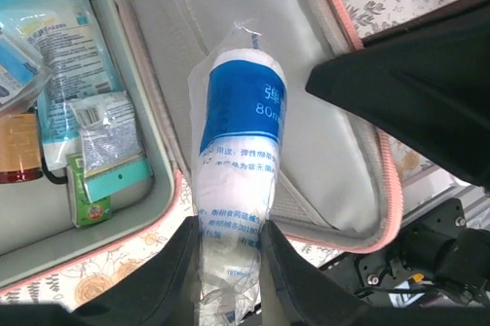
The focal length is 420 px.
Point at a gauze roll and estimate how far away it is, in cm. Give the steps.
Pixel: (238, 162)
Endpoints: (212, 315), (255, 48)
Apparent size = √((255 - 212)² + (315 - 48)²) = 270 px
Physical size ≈ 10.0 cm
Depth = focal length · physical size / apparent size = 420 · 10.0 / 270 = 15.6 cm
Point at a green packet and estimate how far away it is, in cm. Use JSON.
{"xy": [89, 213], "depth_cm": 40.4}
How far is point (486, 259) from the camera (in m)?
0.47
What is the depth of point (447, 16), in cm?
15.9
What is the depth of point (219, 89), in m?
0.16
